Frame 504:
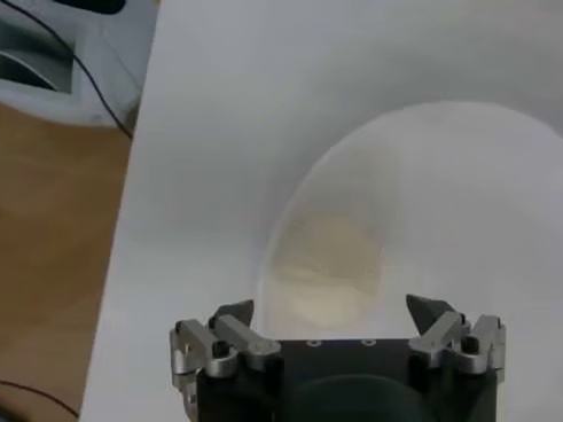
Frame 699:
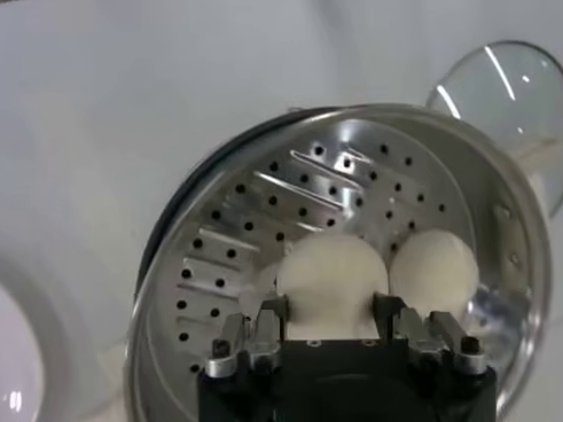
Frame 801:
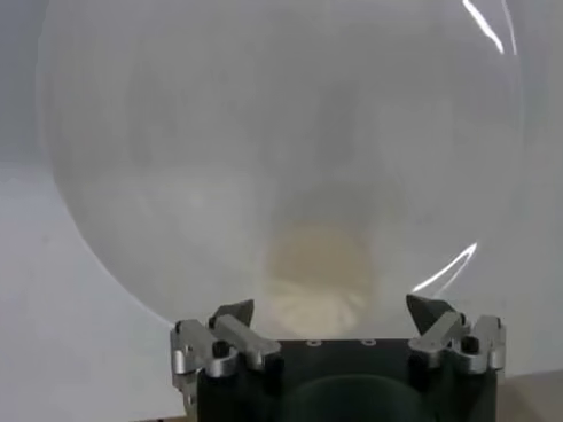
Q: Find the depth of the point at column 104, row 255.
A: The camera is 26.0 cm from the point at column 104, row 255.
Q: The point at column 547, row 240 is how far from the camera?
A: Its depth is about 31.8 cm.
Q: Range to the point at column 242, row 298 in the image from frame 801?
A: It's about 28.3 cm away.
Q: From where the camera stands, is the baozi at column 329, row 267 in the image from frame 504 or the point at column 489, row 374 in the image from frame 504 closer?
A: Going with the point at column 489, row 374 in the image from frame 504.
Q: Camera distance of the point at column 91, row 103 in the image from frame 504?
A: 83.1 cm or so.
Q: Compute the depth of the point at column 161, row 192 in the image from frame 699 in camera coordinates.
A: About 40.0 cm.
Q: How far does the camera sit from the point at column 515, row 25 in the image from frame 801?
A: Looks like 27.4 cm.
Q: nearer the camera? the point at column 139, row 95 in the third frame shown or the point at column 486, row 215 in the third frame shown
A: I'd say the point at column 139, row 95 in the third frame shown.
